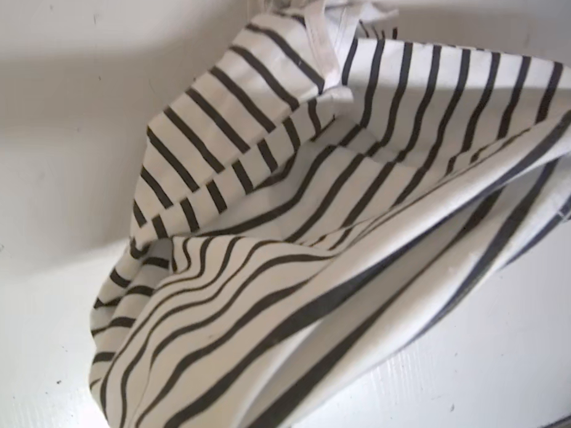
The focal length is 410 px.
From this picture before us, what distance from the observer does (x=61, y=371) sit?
25.8cm

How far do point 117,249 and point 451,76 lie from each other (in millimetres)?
253

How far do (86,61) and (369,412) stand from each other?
33.6cm

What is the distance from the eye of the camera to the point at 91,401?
265mm

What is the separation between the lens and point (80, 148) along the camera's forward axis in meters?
0.26

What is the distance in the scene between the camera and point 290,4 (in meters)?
0.33

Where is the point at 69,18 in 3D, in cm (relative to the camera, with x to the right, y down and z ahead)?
(-14.6, -12.3, 26.3)

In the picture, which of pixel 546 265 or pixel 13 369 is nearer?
pixel 13 369

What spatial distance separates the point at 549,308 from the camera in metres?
0.43

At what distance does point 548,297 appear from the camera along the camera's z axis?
1.417 ft

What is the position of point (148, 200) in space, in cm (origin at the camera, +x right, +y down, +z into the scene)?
(-8.3, -0.7, 23.6)

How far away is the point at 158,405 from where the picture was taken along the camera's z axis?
0.10 metres

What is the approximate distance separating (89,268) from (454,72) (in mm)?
277

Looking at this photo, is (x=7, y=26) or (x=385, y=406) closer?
(x=7, y=26)

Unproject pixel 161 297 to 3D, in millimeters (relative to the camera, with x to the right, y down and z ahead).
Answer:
(-56, 35, 175)

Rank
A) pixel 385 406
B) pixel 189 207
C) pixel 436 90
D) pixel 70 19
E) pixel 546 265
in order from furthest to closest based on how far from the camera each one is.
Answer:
1. pixel 546 265
2. pixel 385 406
3. pixel 436 90
4. pixel 70 19
5. pixel 189 207

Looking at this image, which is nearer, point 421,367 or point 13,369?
point 13,369

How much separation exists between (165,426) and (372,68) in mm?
263

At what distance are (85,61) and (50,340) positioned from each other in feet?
0.59

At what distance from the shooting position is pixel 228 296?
0.14 m

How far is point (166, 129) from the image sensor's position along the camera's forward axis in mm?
245

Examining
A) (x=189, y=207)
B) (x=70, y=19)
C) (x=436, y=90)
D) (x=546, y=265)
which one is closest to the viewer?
(x=189, y=207)

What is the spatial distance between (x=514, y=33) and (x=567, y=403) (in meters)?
0.33
